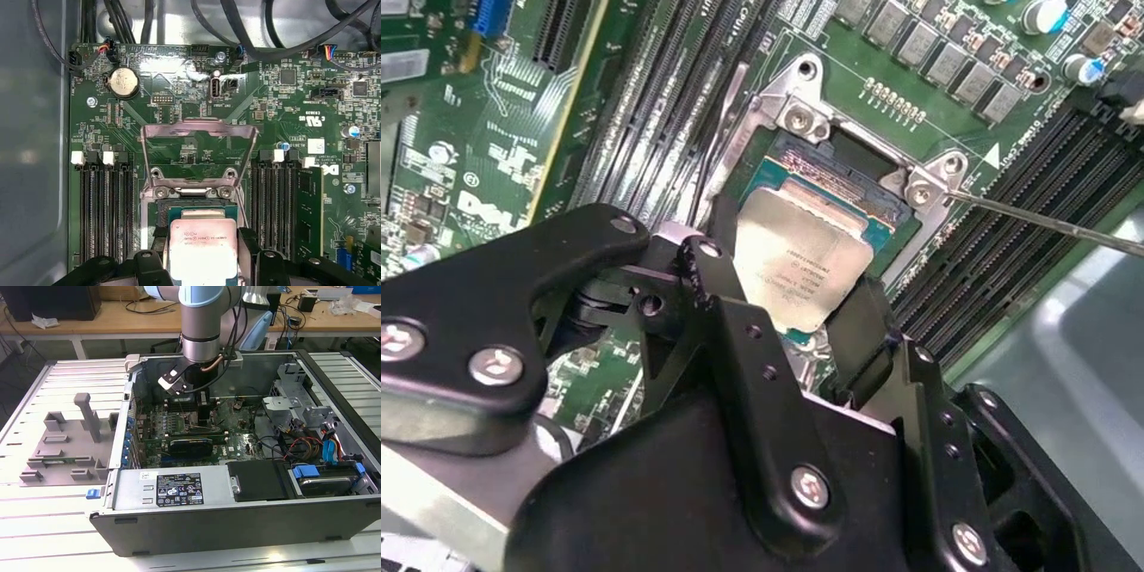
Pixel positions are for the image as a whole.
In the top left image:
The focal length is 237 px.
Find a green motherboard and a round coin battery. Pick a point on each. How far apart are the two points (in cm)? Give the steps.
Green motherboard: at (286, 119), depth ≈ 18.1 cm
Round coin battery: at (124, 81), depth ≈ 16.9 cm
Offset in the image plane ≈ 12.4 cm
Depth offset = 18.1 - 16.9 = 1.2 cm
Straight-line distance = sqrt(offset in the image plane^2 + depth offset^2) = sqrt(12.4^2 + 1.2^2) = 12.5 cm
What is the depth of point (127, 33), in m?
0.186
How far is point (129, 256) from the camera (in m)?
0.171
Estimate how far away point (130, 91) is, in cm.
16.9
